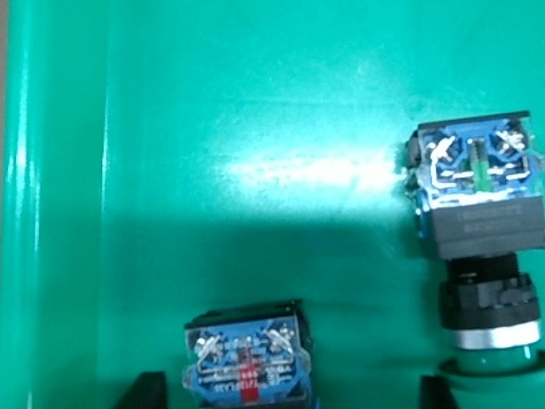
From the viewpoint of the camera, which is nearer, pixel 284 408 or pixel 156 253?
pixel 284 408

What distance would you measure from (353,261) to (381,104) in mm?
55

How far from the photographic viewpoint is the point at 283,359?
5.92 inches

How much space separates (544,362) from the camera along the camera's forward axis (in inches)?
6.33

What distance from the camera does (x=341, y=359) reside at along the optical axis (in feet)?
0.578

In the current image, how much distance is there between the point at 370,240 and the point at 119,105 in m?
0.098

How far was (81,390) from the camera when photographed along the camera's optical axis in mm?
179

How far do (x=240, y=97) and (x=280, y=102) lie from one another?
14mm

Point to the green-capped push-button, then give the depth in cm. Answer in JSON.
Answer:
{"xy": [479, 234], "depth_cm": 14.3}

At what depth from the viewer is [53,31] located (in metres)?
0.172

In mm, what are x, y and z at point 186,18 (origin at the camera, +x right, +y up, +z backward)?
(-29, 65, -185)

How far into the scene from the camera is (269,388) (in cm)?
14.9

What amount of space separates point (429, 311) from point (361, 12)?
0.106 metres

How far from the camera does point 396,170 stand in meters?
0.175

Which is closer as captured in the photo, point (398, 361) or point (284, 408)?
point (284, 408)

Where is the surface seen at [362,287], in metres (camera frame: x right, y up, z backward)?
(0.031, -0.028, -0.176)

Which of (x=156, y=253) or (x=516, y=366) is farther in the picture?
(x=156, y=253)

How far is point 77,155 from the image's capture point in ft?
0.587
